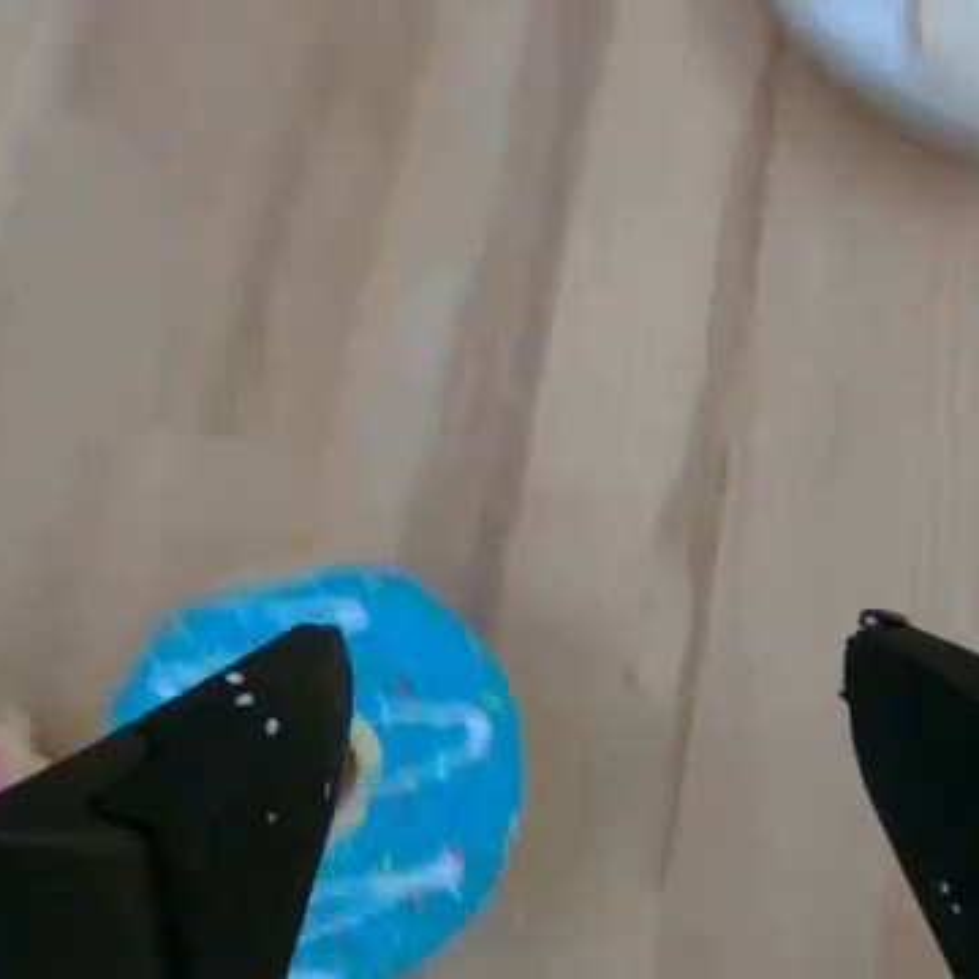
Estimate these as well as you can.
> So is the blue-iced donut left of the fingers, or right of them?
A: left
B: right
A
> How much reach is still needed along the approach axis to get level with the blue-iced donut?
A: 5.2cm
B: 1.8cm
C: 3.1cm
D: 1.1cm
C
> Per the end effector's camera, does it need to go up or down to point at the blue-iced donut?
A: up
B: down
B
